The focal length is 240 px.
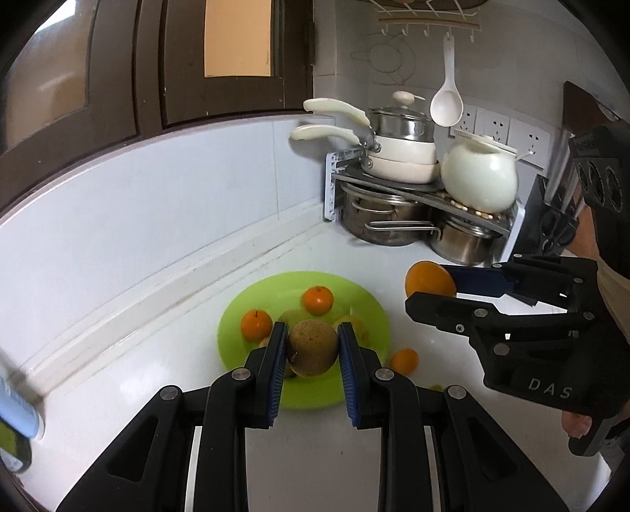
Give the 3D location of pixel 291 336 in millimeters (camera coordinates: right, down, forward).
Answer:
(-9, 32, 107)

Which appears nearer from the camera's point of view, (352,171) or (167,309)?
(167,309)

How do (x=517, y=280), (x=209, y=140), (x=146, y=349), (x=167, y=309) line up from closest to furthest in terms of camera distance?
(x=517, y=280), (x=146, y=349), (x=209, y=140), (x=167, y=309)

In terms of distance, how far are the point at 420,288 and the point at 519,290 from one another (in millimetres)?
71

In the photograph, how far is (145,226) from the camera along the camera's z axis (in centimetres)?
27.6

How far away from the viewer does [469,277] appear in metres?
0.134

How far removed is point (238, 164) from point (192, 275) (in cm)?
19.4

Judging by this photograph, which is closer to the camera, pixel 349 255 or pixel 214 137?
pixel 214 137

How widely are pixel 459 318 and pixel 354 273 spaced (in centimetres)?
31.8

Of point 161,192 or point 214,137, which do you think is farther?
point 214,137

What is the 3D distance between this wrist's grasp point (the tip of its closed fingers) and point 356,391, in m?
0.059

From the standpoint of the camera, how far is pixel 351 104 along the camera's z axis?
0.474m

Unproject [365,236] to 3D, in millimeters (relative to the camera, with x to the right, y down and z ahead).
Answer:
(110, -65, 494)

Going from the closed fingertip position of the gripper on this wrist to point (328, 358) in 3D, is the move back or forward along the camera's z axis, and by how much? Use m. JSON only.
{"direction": "back", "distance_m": 0.027}

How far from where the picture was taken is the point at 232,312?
1.034 feet

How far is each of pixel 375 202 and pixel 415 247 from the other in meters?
0.143

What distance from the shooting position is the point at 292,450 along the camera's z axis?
0.189 metres

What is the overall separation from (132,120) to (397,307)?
1.642ft

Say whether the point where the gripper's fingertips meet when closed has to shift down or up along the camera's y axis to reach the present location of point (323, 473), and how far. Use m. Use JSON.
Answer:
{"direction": "down", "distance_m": 0.162}

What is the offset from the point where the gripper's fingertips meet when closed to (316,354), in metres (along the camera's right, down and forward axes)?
(0.002, 0.004, -0.029)

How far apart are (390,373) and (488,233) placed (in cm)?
44.3

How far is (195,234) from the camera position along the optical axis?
0.349 metres

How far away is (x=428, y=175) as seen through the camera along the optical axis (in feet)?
1.336

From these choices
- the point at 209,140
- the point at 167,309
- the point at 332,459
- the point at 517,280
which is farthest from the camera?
the point at 167,309

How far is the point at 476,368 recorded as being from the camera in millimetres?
251

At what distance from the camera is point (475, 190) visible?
12.53 inches

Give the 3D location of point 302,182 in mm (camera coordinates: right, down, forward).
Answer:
(-22, -178, 489)
